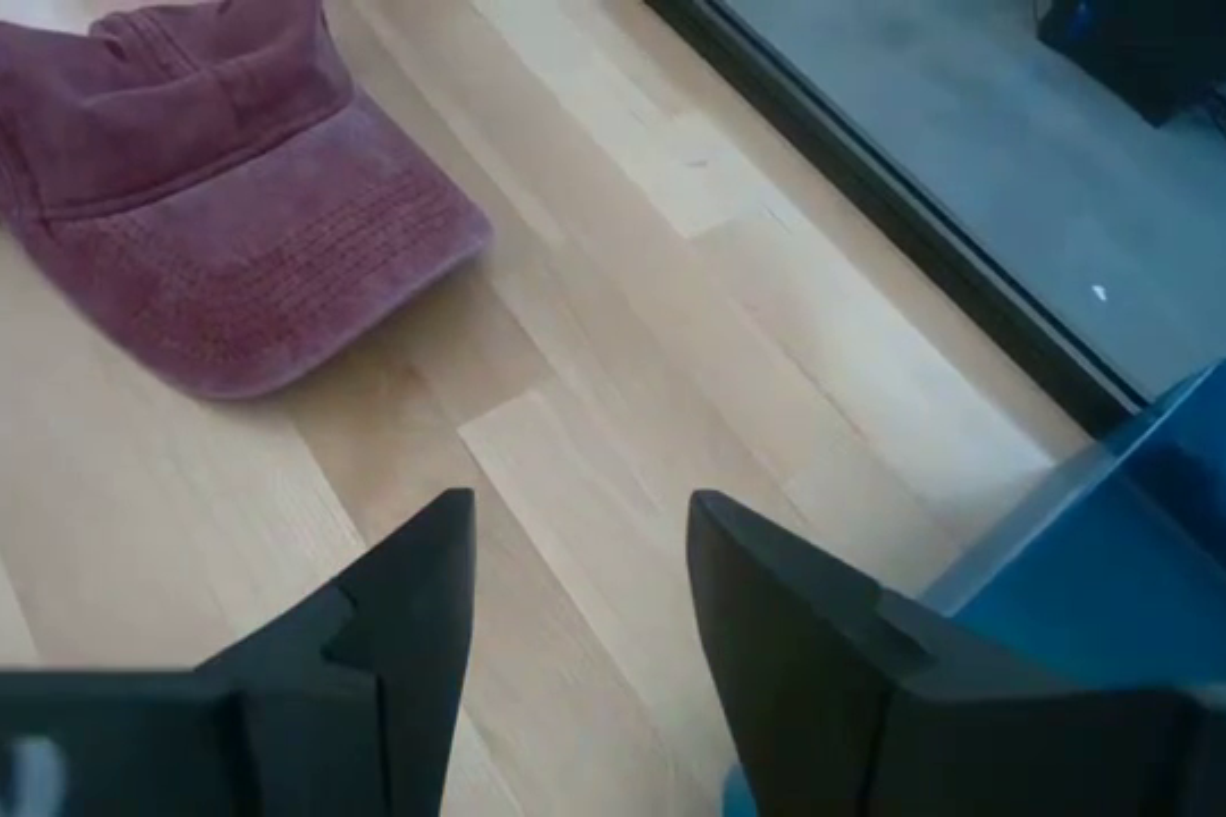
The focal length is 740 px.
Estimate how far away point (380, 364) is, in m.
0.276
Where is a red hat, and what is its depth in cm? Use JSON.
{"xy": [205, 182], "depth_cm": 24.0}
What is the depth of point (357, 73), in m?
0.352
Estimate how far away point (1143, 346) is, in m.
1.519
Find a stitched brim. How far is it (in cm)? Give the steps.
Position in the image: (234, 275)
Edges: (96, 322), (456, 190)
Apparent size = sqrt((456 - 96)**2 + (322 - 190)**2) = 383 px
Physical size ~ 13.1 cm
Depth = focal length * physical size / apparent size = 740 * 13.1 / 383 = 25.3 cm
